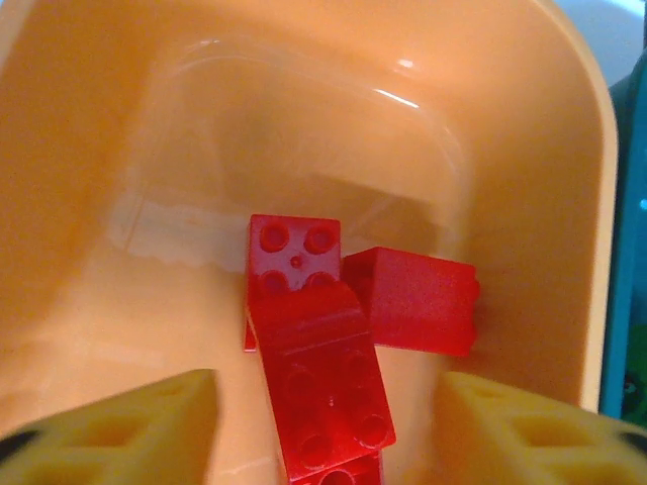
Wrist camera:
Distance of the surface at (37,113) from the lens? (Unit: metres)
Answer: 0.104 metres
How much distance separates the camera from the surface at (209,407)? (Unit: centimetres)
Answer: 8.8 centimetres
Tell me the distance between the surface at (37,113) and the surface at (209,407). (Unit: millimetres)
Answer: 88 millimetres
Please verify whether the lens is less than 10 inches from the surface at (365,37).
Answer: Yes
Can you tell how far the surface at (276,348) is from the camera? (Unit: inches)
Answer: 4.3 inches
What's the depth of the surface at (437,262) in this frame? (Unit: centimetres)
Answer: 13.6 centimetres
